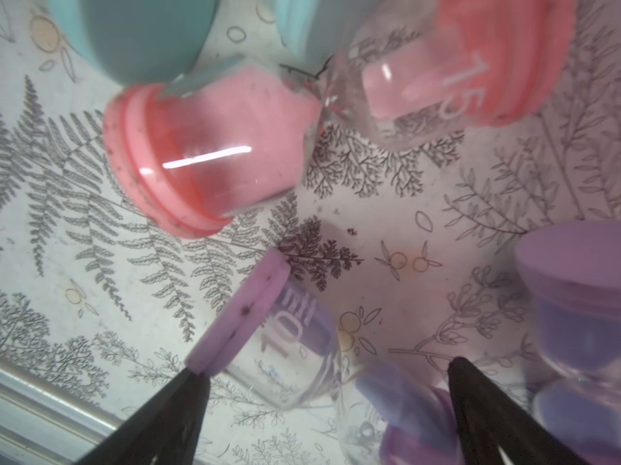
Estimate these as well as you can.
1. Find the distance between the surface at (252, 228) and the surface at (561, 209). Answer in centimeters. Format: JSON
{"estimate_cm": 12.0}
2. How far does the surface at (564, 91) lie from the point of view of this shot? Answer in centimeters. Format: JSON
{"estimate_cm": 8.1}
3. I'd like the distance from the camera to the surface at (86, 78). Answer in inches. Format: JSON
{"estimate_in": 4.0}
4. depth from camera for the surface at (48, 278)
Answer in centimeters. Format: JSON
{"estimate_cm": 13.0}
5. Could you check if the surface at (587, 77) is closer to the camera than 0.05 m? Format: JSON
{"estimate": false}
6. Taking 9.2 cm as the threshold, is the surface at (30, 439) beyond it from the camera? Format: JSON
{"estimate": true}
